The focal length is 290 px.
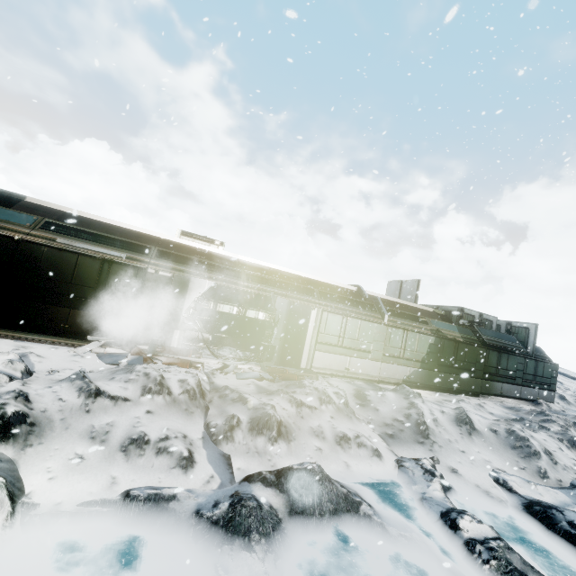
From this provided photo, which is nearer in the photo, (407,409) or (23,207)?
(407,409)

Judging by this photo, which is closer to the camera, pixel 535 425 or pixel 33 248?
pixel 33 248

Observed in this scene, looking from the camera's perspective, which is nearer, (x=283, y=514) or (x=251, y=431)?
(x=283, y=514)

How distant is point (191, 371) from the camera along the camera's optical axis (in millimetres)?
8789

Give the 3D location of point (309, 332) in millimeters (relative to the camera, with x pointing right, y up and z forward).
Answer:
(921, -1941, 12547)

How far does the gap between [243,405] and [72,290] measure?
22.4 feet

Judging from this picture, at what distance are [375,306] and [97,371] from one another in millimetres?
12128

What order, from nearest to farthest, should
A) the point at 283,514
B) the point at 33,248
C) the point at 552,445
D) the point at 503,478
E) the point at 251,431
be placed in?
the point at 283,514 < the point at 251,431 < the point at 503,478 < the point at 33,248 < the point at 552,445

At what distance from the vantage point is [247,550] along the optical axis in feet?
13.0

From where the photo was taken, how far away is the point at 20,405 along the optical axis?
4.81 metres

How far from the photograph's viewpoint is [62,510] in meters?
4.01

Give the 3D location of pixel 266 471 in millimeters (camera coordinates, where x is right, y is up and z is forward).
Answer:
(-409, -3542, 5570)

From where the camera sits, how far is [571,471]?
9.09m

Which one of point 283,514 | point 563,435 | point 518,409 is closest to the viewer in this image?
point 283,514

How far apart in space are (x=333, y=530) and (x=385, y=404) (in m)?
6.32

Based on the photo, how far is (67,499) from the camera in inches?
164

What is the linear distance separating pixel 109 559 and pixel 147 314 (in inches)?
299

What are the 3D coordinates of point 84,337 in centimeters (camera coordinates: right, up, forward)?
(-648, -159, 916)

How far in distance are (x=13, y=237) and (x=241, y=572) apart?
10640 millimetres

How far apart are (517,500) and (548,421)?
8.46 meters

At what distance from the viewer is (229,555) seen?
3.88 m

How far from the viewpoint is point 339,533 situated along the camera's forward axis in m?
4.83

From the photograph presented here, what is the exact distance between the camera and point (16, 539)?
11.8 feet
